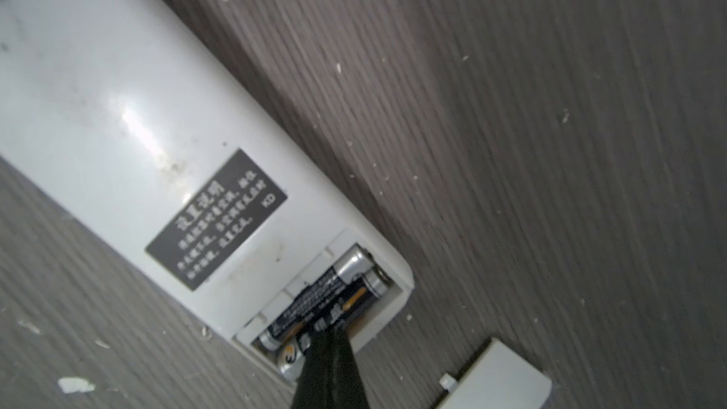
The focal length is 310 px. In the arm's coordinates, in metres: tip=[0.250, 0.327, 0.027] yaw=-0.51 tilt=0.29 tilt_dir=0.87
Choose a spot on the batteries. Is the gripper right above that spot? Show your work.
Batteries: at (321, 289)
Going straight down, the gripper lands at: (325, 313)
Error right in the image ≈ -0.002 m
Error up in the image ≈ 0.018 m
Image right, in the arm's axes = (cos(yaw), sin(yaw)) = (cos(-0.51), sin(-0.51)) = (0.873, -0.488)
Image up, in the arm's axes = (-sin(yaw), cos(yaw)) = (0.488, 0.873)
Move = error right · image right + error up · image up = -0.002 · (0.873, -0.488) + 0.018 · (0.488, 0.873) = (0.007, 0.017) m
New position = tip + move = (0.250, 0.327) + (0.007, 0.017) = (0.257, 0.344) m
Length of the move = √(0.007² + 0.017²) = 0.018 m
Lined up (within 0.02 m)? 0.018 < 0.02, so yes
